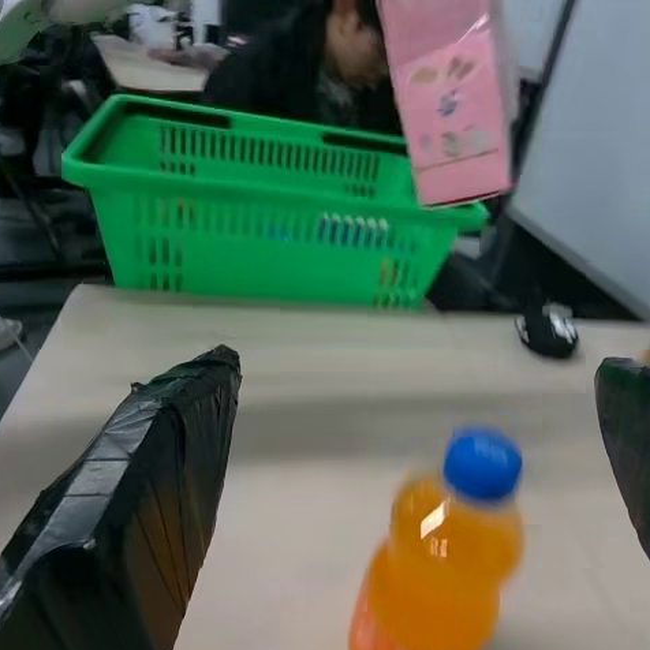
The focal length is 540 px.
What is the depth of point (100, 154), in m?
0.520
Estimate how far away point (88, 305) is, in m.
0.499
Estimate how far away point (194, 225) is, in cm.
50.8
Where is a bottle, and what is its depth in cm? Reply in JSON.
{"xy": [443, 559], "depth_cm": 19.9}
